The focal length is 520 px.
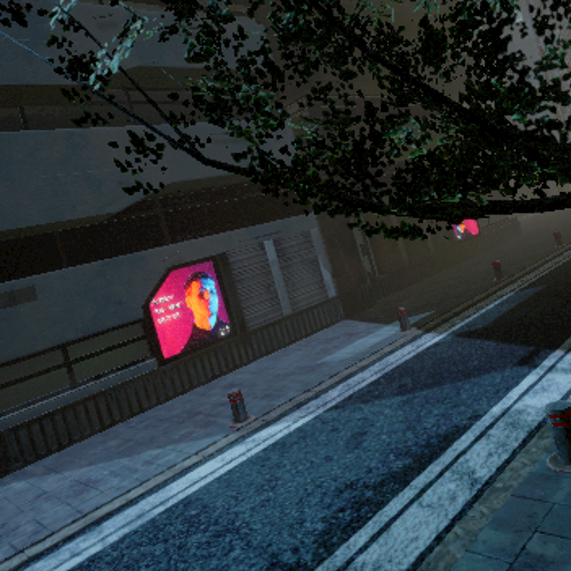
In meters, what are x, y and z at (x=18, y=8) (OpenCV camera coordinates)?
(-1.01, -1.05, 1.95)

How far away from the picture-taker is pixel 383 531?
4908mm

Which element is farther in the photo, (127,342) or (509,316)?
(127,342)

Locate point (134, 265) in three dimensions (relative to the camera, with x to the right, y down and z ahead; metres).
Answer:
(-3.46, -0.49, 12.19)

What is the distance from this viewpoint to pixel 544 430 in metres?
5.78

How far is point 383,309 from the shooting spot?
52.9ft

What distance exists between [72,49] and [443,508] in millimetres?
11962

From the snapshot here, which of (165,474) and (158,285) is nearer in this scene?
(165,474)

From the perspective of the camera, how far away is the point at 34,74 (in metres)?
11.2

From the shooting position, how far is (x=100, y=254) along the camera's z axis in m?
13.1

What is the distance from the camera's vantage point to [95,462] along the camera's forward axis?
9.34 metres

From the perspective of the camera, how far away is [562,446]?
4895 millimetres

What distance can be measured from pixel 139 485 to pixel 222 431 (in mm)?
1644

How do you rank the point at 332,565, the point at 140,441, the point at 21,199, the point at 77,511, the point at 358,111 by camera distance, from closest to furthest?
the point at 332,565
the point at 77,511
the point at 140,441
the point at 21,199
the point at 358,111

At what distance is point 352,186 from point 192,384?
11356 mm

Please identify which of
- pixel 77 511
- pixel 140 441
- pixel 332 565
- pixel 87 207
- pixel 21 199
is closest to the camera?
pixel 332 565

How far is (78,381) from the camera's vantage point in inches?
453

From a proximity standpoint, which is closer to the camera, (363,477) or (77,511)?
(363,477)

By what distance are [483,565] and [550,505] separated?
90cm

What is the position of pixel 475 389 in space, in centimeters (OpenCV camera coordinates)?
(280, 150, 761)

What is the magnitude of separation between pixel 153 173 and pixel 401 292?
9.99 m

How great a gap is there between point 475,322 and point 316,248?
231 inches

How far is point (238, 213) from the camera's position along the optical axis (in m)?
15.9
